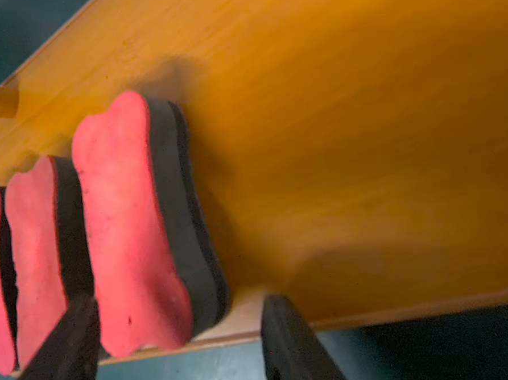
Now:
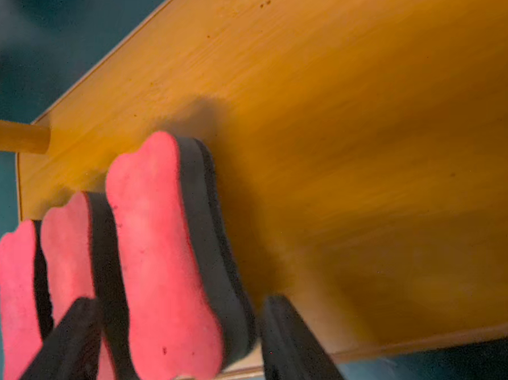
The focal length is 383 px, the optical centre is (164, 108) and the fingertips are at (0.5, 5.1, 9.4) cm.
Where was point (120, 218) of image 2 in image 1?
[87, 183]
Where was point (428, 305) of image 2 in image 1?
[405, 273]
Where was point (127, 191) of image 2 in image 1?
[93, 154]
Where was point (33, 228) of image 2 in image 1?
out of view
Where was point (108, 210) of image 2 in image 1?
[75, 175]
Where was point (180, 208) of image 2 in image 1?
[149, 173]
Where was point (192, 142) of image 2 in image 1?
[164, 104]
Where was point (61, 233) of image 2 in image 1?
[26, 199]
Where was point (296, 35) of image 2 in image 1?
out of view
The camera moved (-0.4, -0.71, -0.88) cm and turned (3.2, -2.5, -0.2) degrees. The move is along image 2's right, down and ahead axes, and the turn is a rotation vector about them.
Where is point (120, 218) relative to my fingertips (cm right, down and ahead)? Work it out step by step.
Match in image 1: (87, 183)
Lens distortion: small, but non-square pixels can throw off triangulation
Depth by eye: about 13.6 cm
Right of the camera: about -1.6 cm
Down from the camera: about 3.7 cm
Offset = (right, down, depth) - fingertips = (-1.6, 3.7, 13.6) - (0.5, 5.1, 9.4) = (-2.1, -1.4, 4.2) cm
Would closing now pinch that exact spot? no
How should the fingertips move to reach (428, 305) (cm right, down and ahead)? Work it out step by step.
Match in image 1: (405, 273)
Lens distortion: small, but non-square pixels can throw off triangulation
Depth by eye: about 9.5 cm
Right of the camera: about 6.5 cm
Down from the camera: about 4.6 cm
Offset = (right, down, depth) - fingertips = (6.5, 4.6, 9.5) - (0.5, 5.1, 9.4) = (6.0, -0.5, 0.1) cm
Would closing now pinch that exact spot? no
